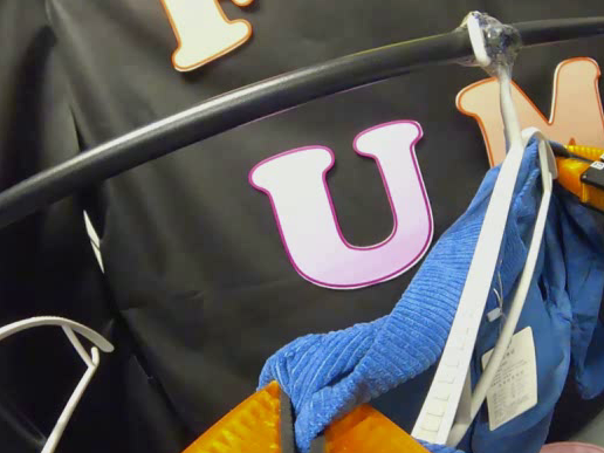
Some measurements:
Query: distance camera the black rail @ (204,107)
No need to be exact.
Result: About 0.14 metres from the camera.
Query: Is the camera closer to the point at (364,49) than to the point at (473,50)?
Result: no
Query: Report the depth value at the point at (459,112). No need to be exact.
Result: Depth: 0.58 metres.
Query: Depth to the point at (441,143), please. No need to be exact.
Result: 0.59 metres from the camera.
Query: What is the distance between the camera and the point at (115,226)? No need to be exact.
Result: About 0.64 metres from the camera.
